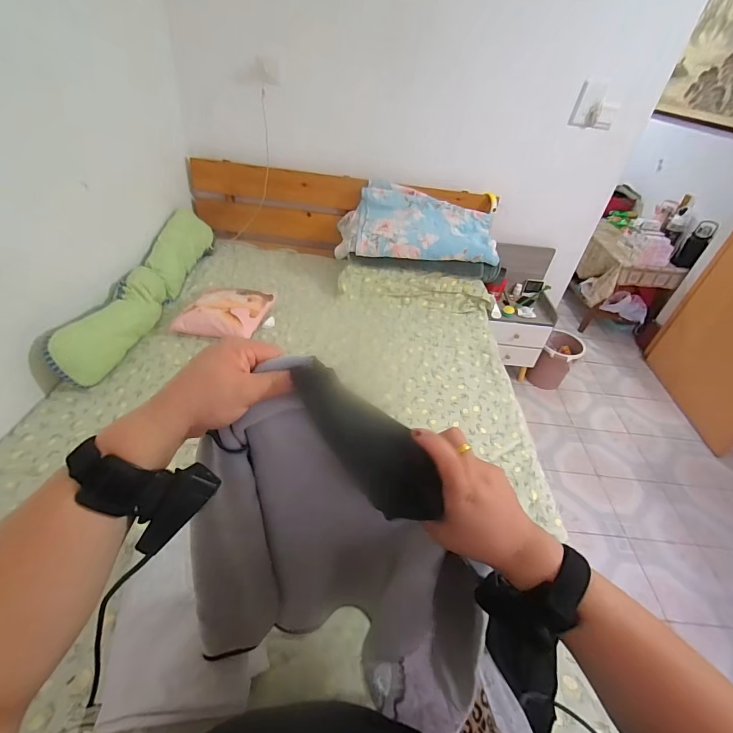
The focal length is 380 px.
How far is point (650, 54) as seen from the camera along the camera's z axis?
52.74 inches

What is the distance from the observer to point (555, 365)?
6.533ft

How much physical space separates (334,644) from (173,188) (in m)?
1.846

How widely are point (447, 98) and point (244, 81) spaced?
0.874 metres

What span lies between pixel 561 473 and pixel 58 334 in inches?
76.99

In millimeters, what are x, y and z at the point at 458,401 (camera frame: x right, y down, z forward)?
(309, 117, 1272)

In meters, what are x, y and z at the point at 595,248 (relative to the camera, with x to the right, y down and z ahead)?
(1.466, -0.754, 2.425)

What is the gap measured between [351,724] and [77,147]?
1.733 meters

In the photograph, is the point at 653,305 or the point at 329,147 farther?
the point at 653,305

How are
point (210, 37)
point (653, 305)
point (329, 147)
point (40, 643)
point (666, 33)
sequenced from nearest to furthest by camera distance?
point (40, 643) → point (666, 33) → point (210, 37) → point (329, 147) → point (653, 305)

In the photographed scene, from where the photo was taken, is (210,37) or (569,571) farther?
(210,37)

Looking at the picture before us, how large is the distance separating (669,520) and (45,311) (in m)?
2.399

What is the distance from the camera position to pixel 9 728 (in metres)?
0.236

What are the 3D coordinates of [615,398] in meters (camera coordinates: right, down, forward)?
(1.357, 0.176, 2.067)

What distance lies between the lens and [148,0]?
1.368 metres

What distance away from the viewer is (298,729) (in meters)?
0.421

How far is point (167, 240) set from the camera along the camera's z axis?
152.0 cm

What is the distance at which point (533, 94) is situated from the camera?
157.1 centimetres

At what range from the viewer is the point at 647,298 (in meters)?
2.311

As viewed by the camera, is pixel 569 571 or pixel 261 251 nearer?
pixel 569 571

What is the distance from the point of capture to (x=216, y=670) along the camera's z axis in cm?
64.3

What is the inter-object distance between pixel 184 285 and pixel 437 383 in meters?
1.151

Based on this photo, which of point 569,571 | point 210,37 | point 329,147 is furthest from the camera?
point 329,147
